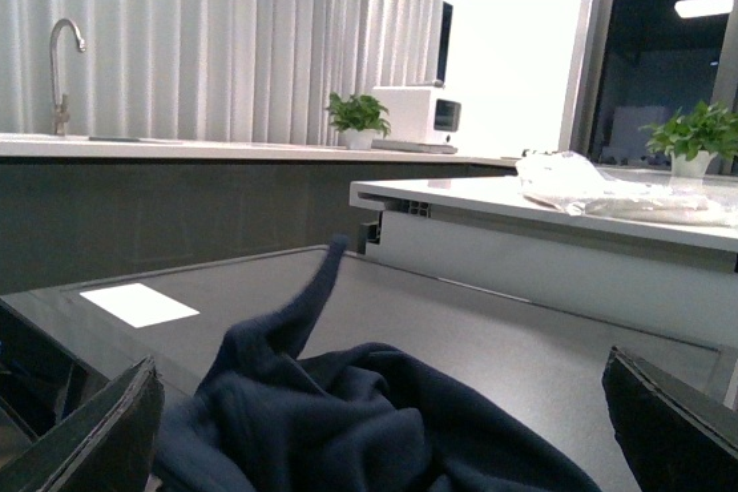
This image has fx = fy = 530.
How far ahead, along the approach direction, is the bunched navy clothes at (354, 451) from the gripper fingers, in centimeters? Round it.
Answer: About 7 cm
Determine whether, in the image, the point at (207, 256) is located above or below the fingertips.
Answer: Above
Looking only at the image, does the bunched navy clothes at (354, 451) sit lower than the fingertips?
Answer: Yes
